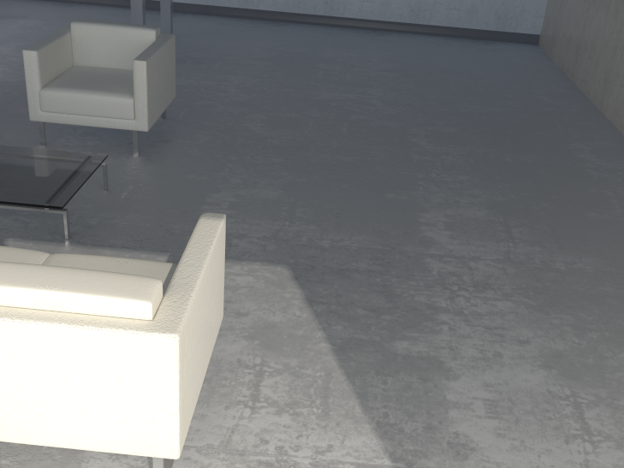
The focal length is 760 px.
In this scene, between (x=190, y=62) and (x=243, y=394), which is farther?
(x=190, y=62)

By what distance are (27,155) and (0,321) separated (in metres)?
2.35

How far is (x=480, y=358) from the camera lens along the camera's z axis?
3.07m

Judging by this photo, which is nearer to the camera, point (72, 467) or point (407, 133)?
point (72, 467)

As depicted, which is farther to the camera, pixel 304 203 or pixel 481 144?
pixel 481 144

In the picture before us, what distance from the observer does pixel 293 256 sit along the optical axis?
3.74 meters

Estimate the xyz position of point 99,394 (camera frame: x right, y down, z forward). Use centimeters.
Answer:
(-59, 45, 211)

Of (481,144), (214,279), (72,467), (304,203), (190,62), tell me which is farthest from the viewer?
(190,62)

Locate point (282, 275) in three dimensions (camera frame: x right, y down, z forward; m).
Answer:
(-0.14, 0.20, 3.55)

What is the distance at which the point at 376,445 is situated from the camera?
2.55 metres

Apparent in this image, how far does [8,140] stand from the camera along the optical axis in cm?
486

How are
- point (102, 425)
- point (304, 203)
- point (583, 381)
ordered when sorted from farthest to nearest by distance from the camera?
1. point (304, 203)
2. point (583, 381)
3. point (102, 425)

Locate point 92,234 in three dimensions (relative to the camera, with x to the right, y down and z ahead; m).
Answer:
(-1.09, 0.00, 3.79)

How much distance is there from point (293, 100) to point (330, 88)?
1.78ft

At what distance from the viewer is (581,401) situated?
286 cm

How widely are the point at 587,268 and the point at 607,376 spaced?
0.96 m

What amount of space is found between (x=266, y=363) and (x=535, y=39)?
7168 mm

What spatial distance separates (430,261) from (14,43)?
5.10 metres

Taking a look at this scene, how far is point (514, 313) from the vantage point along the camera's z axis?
11.2 ft

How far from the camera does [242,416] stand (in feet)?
8.63

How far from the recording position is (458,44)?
28.4ft

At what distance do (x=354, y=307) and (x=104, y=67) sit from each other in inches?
111

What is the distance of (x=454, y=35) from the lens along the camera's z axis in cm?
896
